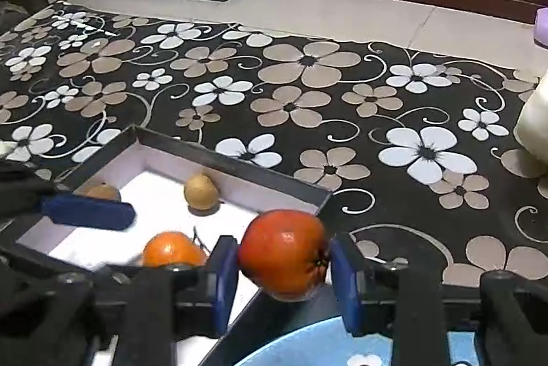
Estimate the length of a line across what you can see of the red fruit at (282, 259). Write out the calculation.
Actual size: about 2.6 cm
Edge pixels: (282, 210), (282, 300)
Size in the image = 300 - 210 = 90 px
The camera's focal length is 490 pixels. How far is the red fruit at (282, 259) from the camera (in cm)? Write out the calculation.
Distance from the camera = focal length * actual size / size in the image = 490 * 2.6 / 90 = 14.2 cm
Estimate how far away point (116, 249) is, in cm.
31.4
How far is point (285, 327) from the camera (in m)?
0.25
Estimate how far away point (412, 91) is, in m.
0.44
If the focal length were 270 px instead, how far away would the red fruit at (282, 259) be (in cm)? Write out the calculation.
Distance from the camera = focal length * actual size / size in the image = 270 * 2.6 / 90 = 7.8 cm
